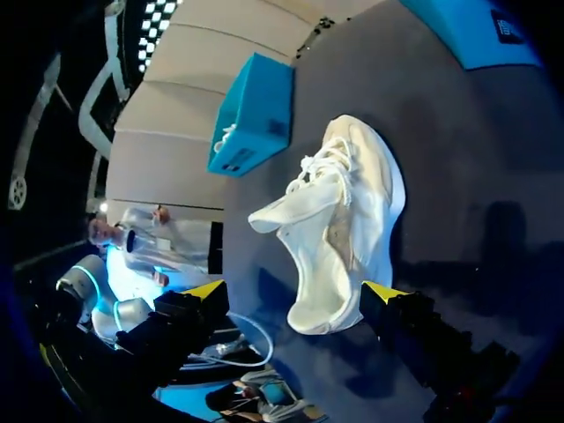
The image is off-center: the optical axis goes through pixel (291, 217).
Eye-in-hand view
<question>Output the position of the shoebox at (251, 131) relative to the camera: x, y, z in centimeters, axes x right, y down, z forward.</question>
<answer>(-9.5, -18.8, 37.3)</answer>
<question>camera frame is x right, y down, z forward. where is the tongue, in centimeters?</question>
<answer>(1.5, -1.6, 15.8)</answer>
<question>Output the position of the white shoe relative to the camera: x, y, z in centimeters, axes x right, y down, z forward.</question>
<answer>(3.4, 0.3, 16.0)</answer>
